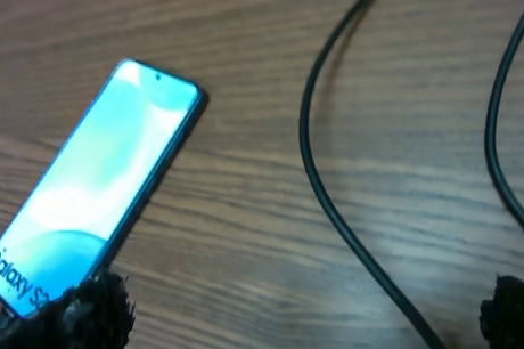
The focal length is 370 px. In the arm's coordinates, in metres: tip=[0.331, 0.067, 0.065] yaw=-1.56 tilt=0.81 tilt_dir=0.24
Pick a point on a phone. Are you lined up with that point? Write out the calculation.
Phone: at (63, 235)
Spot straight below the gripper: (355, 293)
Error right in the picture ≈ -0.165 m
Error up in the picture ≈ 0.029 m
Picture right, in the arm's axes = (cos(yaw), sin(yaw)) = (cos(-1.56), sin(-1.56)) = (0.011, -1.000)
Picture up, in the arm's axes = (-sin(yaw), cos(yaw)) = (1.000, 0.011)
Move = error right · picture right + error up · picture up = -0.165 · (0.011, -1.000) + 0.029 · (1.000, 0.011) = (0.027, 0.165) m
New position = tip + move = (0.331, 0.067) + (0.027, 0.165) = (0.358, 0.232) m
Length of the move = √(0.027² + 0.165²) = 0.167 m
Lined up (within 0.02 m)? 0.167 ≥ 0.02, so no
